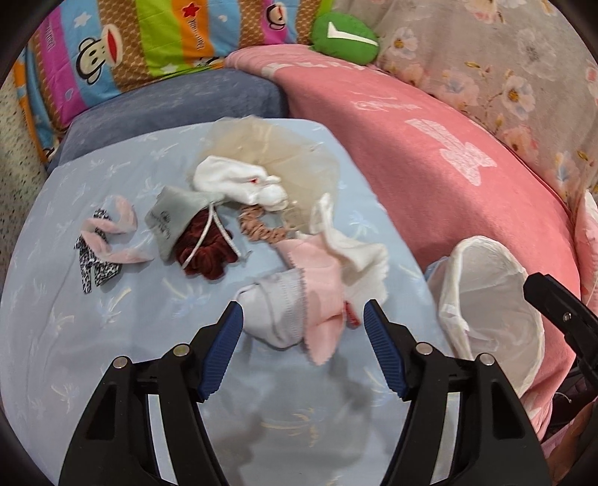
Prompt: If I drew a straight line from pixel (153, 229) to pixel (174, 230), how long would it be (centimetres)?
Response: Approx. 4.8 centimetres

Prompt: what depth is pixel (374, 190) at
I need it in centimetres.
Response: Approx. 48.7 centimetres

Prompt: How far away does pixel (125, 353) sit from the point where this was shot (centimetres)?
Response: Approx. 14.5 centimetres

